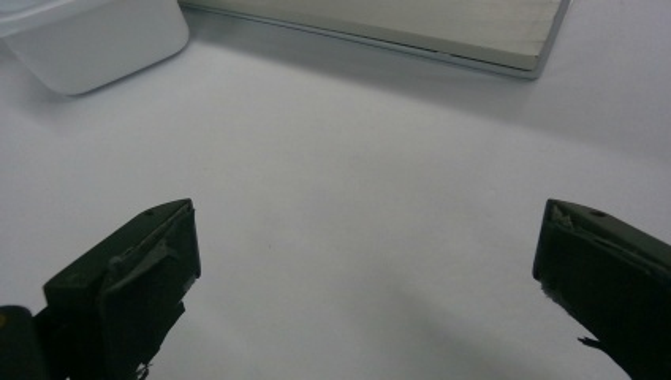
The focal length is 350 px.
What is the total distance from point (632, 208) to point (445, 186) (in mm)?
82

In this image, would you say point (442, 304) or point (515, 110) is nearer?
point (442, 304)

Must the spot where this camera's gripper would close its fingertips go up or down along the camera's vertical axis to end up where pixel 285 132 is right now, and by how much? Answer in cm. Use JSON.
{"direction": "up", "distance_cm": 4.2}

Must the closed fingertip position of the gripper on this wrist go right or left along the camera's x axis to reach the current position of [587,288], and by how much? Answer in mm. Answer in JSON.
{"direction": "right", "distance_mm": 45}

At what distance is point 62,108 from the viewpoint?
258 mm

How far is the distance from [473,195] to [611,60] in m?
0.141

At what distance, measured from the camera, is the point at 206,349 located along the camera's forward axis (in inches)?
5.55

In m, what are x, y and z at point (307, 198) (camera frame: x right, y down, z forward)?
(-0.014, 0.005, 0.181)

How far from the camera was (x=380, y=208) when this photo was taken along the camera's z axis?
0.564 feet

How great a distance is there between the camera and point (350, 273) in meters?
0.153

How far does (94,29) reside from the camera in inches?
9.29

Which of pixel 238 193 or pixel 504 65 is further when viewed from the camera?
pixel 504 65

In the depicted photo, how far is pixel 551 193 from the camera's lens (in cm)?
16.4

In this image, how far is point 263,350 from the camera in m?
0.138

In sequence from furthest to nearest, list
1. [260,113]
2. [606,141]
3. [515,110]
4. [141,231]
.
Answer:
1. [260,113]
2. [515,110]
3. [606,141]
4. [141,231]

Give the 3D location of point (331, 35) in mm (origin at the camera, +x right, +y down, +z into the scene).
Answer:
(-3, -122, 271)

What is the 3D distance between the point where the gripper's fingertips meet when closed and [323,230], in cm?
5.9

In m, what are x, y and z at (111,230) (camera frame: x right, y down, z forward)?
(-0.120, 0.022, 0.184)

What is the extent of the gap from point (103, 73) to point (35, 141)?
0.222ft

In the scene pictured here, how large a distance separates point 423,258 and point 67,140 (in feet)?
0.809

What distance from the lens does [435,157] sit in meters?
0.187

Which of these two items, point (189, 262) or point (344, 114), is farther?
point (344, 114)

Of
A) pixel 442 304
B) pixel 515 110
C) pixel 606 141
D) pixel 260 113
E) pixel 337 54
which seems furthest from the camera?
pixel 337 54

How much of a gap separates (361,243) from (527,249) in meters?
0.073

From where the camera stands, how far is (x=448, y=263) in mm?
150

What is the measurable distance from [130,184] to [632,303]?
0.741 feet

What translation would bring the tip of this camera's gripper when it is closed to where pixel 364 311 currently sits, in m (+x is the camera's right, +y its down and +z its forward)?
(0.004, 0.044, 0.030)
